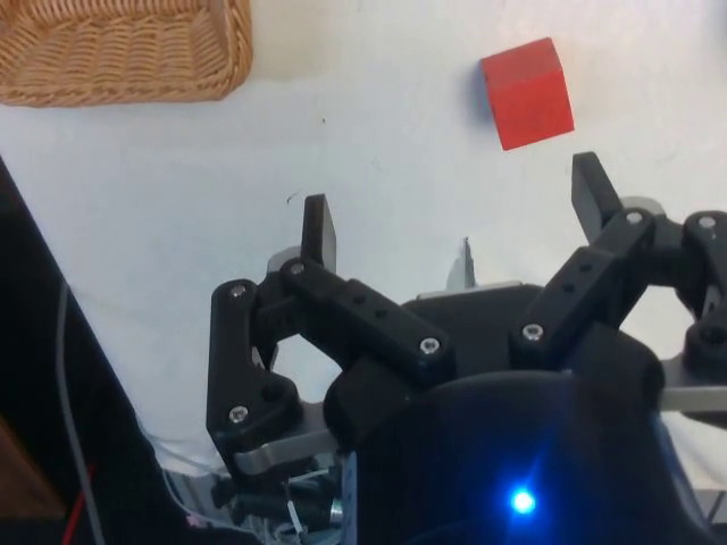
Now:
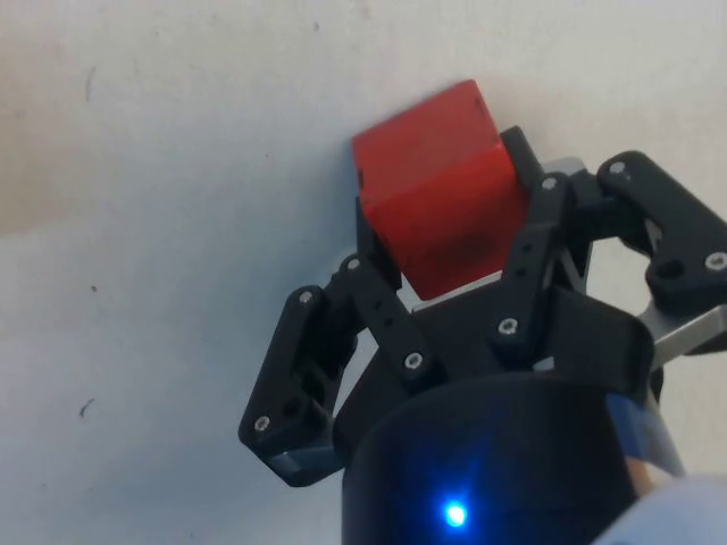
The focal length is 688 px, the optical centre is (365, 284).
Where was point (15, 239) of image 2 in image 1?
[291, 84]
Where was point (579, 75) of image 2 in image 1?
[612, 43]
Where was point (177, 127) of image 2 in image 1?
[395, 36]
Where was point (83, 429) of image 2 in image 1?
[282, 212]
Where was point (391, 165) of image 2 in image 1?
[506, 72]
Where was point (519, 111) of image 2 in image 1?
[577, 58]
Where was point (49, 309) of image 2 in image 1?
[292, 130]
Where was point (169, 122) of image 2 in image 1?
[392, 33]
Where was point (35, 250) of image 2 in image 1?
[299, 93]
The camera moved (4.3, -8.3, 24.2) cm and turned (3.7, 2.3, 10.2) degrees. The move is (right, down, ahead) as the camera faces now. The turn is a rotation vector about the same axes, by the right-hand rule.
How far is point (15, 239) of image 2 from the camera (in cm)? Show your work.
Same point in image 1: (291, 84)
Lens distortion: small
With the camera's turn undone = (291, 84) rotated by (-3.7, -2.3, -10.2) degrees = (234, 149)
Shift in x = 234 - 15 = 219 px
Pixels from centre = 234 - 365 = -131 px
Depth = (focal length × move right - pixels from centre × move ahead) / shift = (688 × 4.3 - (-131) × 24.2) / 219 = (2958.4 - (-3170.2)) / 219 = 6128.6 / 219 = 28.0 cm
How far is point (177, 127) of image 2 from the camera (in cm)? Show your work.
Same point in image 1: (395, 36)
Lens distortion: small
With the camera's turn undone = (395, 36) rotated by (-3.7, -2.3, -10.2) degrees = (328, 86)
Shift in x = 328 - 177 = 151 px
Pixels from centre = 328 - 365 = -37 px
Depth = (focal length × move right - pixels from centre × move ahead) / shift = (688 × 4.3 - (-37) × 24.2) / 151 = (2958.4 - (-895.4)) / 151 = 3853.8 / 151 = 25.5 cm
